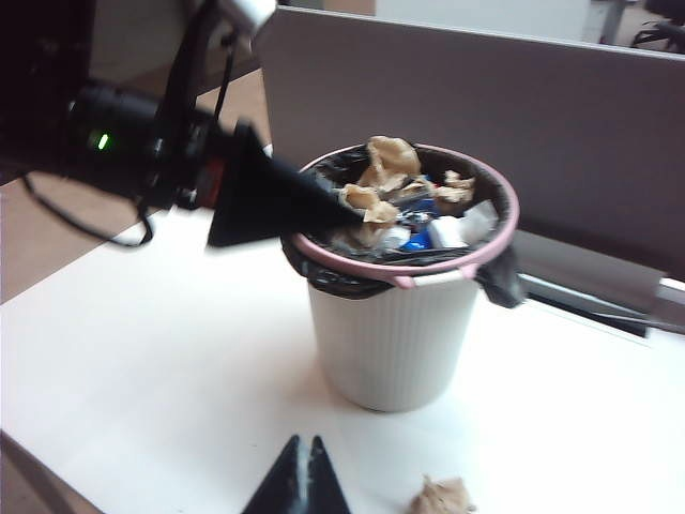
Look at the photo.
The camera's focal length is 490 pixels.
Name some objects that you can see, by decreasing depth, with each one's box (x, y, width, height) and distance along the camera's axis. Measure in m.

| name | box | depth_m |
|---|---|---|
| crumpled brown paper | [357, 136, 64, 58] | 0.581 |
| crumpled brown paper | [399, 176, 37, 21] | 0.580 |
| crumpled brown paper | [432, 170, 43, 45] | 0.548 |
| white trash bin | [292, 145, 227, 266] | 0.518 |
| black trash bag | [281, 238, 246, 70] | 0.463 |

